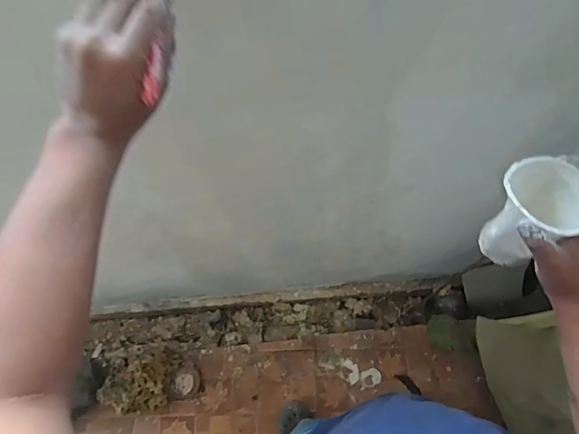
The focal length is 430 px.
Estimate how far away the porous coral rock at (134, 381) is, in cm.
140.5
